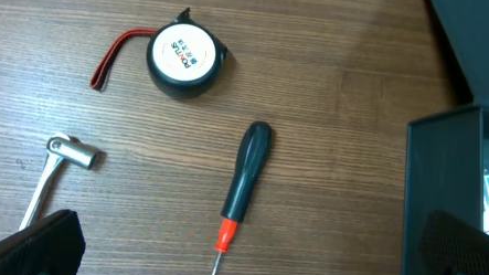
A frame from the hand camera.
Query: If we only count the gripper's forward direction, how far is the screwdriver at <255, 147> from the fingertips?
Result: 15.5 centimeters more.
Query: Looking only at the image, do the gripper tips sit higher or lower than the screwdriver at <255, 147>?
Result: The gripper tips are lower in the image.
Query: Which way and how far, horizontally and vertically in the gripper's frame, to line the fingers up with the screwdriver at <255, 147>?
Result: You'd move 0.1 centimeters to the right and 7.7 centimeters down.
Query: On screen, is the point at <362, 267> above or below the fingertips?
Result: The point at <362, 267> appears below the fingertips in the frame.
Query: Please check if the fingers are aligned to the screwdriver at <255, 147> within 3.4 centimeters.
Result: no
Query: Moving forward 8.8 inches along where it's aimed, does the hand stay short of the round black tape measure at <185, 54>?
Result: no
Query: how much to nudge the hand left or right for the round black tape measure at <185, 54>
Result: From here, 4.9 centimeters to the left.
